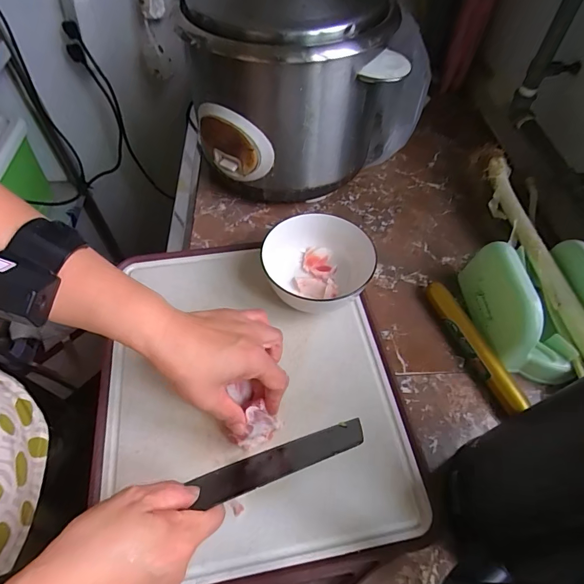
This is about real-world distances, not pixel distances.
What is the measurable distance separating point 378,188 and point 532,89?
0.24 metres

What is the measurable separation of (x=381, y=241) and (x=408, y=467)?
30.0 centimetres

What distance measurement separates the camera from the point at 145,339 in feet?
0.91

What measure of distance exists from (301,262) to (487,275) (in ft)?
0.70

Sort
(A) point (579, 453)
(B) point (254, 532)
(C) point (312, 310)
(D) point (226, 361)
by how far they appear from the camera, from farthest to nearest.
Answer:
(C) point (312, 310), (B) point (254, 532), (D) point (226, 361), (A) point (579, 453)

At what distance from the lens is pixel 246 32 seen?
0.40m

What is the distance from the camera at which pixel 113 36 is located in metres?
0.77

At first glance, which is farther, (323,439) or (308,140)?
(308,140)

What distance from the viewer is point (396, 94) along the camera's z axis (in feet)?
2.08

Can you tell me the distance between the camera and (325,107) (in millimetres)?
454

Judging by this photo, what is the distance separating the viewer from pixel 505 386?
400 mm

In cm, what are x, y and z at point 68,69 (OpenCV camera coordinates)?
(-46.1, -46.0, 81.1)

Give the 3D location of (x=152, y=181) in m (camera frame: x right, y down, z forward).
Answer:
(-0.326, -0.259, 0.918)

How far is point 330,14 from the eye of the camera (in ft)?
1.31

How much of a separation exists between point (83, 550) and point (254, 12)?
0.47 meters

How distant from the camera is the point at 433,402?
0.42 meters

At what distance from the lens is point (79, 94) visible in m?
0.85

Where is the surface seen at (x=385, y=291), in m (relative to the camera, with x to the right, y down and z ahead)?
(0.120, -0.001, 0.501)

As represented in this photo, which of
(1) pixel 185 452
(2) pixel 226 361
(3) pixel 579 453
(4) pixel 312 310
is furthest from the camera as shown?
(4) pixel 312 310

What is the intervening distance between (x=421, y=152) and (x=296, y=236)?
344 millimetres

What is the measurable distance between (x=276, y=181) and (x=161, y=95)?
1.602ft

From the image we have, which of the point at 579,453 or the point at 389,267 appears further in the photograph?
the point at 389,267

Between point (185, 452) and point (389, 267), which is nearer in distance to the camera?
point (185, 452)
